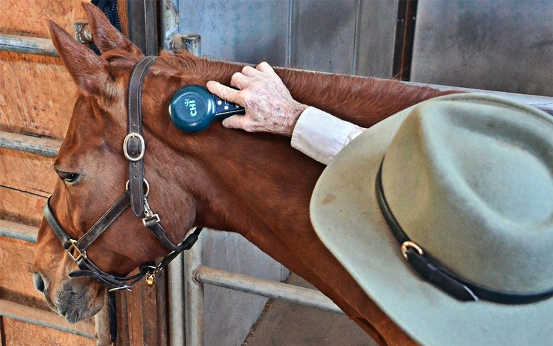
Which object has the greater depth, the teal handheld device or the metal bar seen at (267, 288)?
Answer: metal bar
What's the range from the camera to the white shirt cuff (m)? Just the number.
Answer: 1.39
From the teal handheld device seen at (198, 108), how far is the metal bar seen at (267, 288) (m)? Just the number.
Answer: 0.72
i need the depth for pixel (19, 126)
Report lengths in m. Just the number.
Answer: 2.29
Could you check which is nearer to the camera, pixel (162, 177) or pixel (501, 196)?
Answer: pixel (501, 196)
